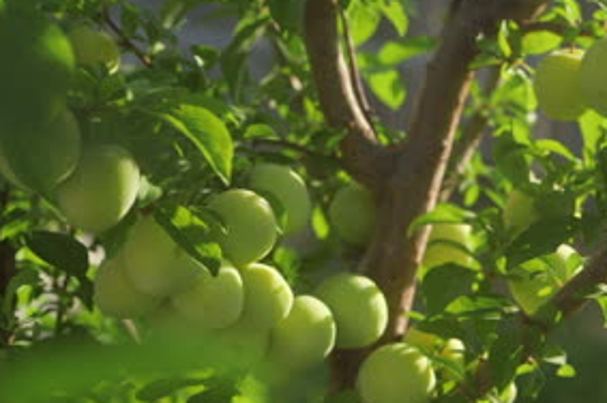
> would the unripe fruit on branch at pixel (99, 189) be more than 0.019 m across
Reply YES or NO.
YES
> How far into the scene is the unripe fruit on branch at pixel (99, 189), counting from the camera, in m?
about 0.776 m
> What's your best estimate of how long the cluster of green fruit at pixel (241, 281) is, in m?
about 0.150 m
